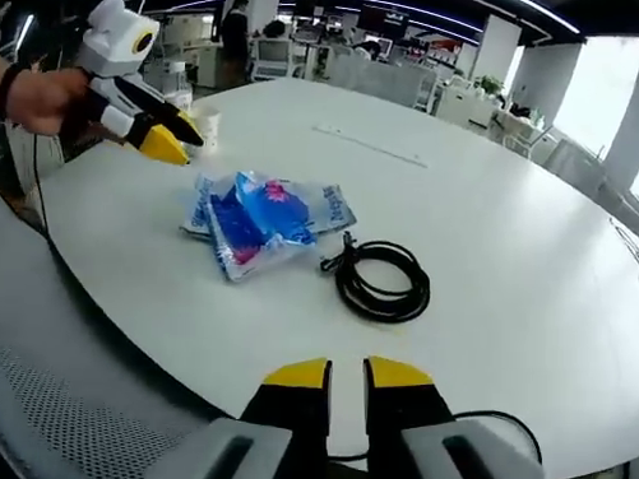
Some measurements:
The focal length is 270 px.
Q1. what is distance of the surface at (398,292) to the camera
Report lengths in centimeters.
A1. Its depth is about 27.6 centimeters.

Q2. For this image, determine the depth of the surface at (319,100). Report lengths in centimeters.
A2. About 86.1 centimeters.

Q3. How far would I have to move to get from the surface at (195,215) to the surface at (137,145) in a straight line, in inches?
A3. Somewhere around 5.4 inches.

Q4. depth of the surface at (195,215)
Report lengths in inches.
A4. About 12.4 inches.

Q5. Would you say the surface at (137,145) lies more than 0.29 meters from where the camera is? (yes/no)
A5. No

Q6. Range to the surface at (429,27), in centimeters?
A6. The camera is 410.4 centimeters from the surface at (429,27).

